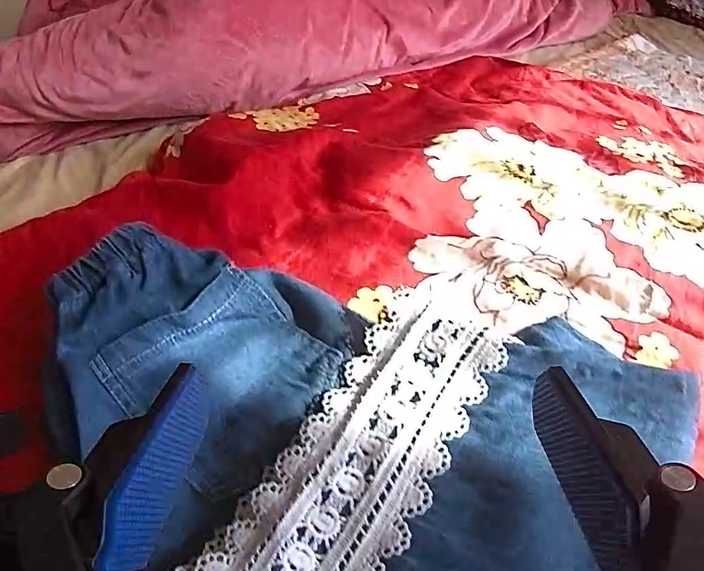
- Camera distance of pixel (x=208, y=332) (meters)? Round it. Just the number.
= 0.27
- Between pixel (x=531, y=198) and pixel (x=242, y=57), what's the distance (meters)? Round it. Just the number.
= 0.33
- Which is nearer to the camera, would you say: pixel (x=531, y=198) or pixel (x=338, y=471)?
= pixel (x=338, y=471)
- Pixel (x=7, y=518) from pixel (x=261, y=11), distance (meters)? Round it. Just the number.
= 0.53
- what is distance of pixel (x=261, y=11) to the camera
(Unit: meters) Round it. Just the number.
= 0.48
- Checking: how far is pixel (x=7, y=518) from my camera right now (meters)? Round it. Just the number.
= 0.07
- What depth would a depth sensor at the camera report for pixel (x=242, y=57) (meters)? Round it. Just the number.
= 0.50
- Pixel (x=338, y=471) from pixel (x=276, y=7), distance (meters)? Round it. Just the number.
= 0.47
